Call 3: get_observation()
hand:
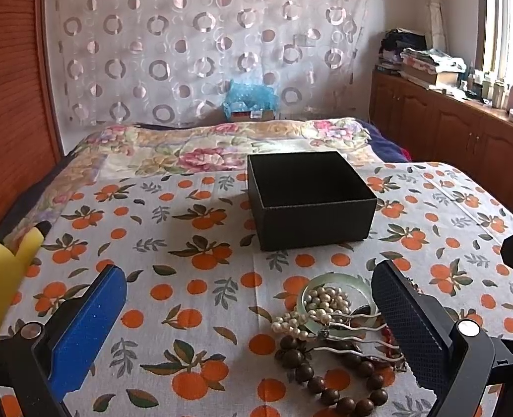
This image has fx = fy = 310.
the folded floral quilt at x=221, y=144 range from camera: 132 cm
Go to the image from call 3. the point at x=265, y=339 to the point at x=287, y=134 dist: 127 cm
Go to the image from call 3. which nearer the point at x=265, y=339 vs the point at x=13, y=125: The point at x=265, y=339
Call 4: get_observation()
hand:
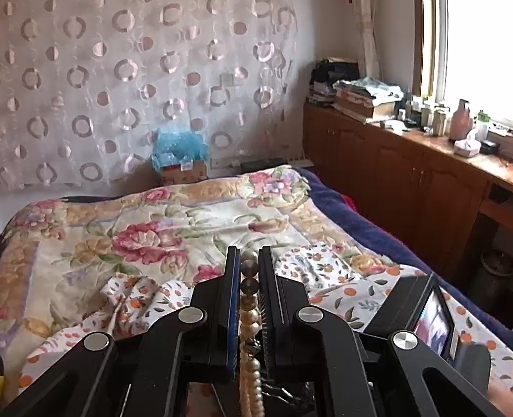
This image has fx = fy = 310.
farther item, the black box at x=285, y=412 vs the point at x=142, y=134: The point at x=142, y=134
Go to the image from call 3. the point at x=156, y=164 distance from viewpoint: 117 cm
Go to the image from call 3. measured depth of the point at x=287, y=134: 142 cm
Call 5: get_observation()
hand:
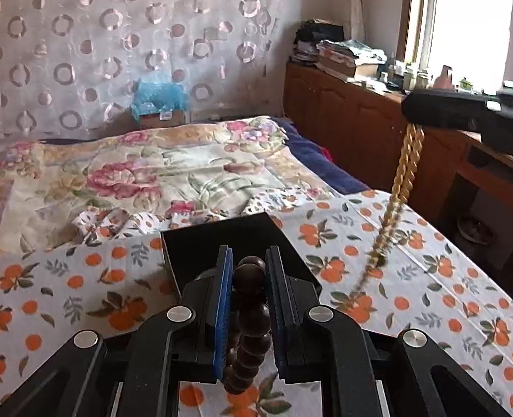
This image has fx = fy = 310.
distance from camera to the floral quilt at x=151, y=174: 107 cm
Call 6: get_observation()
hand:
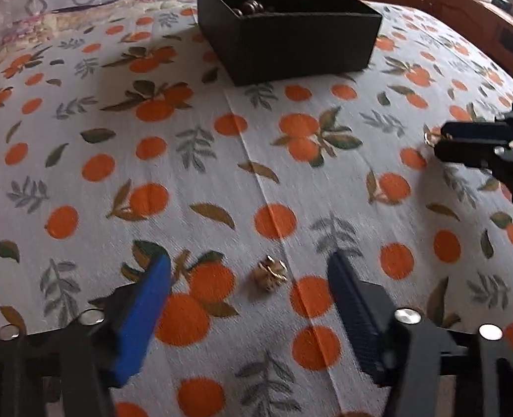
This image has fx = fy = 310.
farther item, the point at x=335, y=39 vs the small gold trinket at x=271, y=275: The point at x=335, y=39
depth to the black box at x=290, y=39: 19 cm
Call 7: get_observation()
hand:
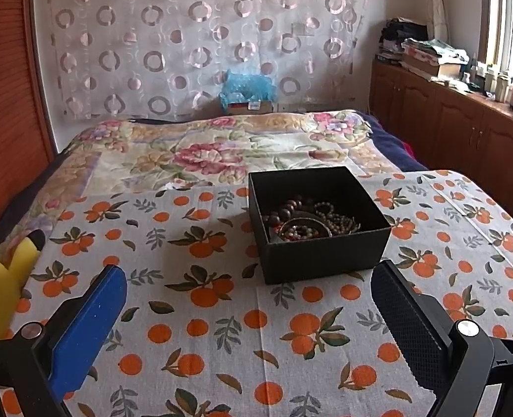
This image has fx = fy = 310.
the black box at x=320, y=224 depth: 33 cm
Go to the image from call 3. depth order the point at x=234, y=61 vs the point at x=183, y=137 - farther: The point at x=234, y=61
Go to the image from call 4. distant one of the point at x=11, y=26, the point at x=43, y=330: The point at x=11, y=26
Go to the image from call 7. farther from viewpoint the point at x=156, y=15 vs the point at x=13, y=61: The point at x=156, y=15
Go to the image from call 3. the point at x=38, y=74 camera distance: 91 cm
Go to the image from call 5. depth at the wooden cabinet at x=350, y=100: 168 cm
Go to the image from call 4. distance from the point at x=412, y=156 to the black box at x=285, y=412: 146 cm
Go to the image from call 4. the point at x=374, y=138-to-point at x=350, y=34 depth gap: 32 cm
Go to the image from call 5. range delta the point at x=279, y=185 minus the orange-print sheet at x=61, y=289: 77 cm
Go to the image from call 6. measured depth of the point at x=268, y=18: 17 cm
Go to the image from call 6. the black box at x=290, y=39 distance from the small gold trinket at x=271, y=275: 16 cm
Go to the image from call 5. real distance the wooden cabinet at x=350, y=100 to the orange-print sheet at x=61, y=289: 175 cm
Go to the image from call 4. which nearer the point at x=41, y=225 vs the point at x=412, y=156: The point at x=41, y=225
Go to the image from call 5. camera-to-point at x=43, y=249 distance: 68 cm
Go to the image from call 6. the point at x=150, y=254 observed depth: 14 cm
